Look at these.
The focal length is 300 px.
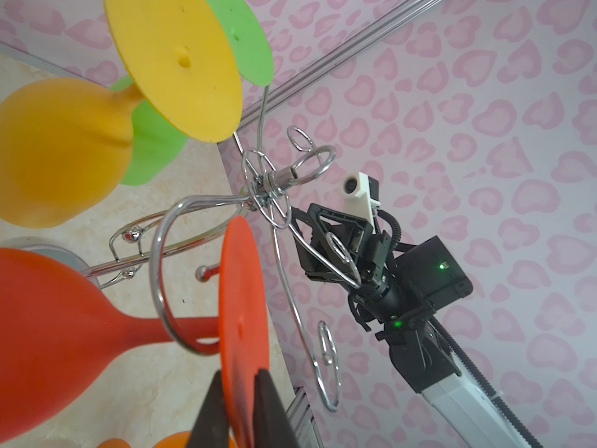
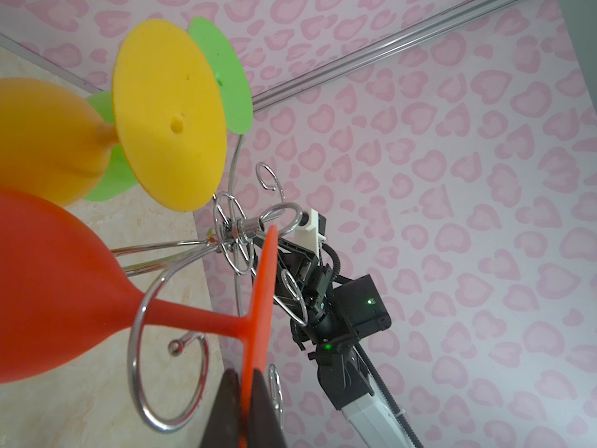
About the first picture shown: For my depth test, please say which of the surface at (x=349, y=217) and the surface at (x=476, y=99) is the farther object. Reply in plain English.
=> The surface at (x=476, y=99) is the more distant one.
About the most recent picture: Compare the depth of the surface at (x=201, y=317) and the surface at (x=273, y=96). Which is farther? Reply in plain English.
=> The surface at (x=273, y=96) is the more distant one.
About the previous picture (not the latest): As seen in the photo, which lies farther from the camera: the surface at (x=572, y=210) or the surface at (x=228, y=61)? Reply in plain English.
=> The surface at (x=572, y=210).
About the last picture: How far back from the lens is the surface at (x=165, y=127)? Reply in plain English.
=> That's 0.113 m.
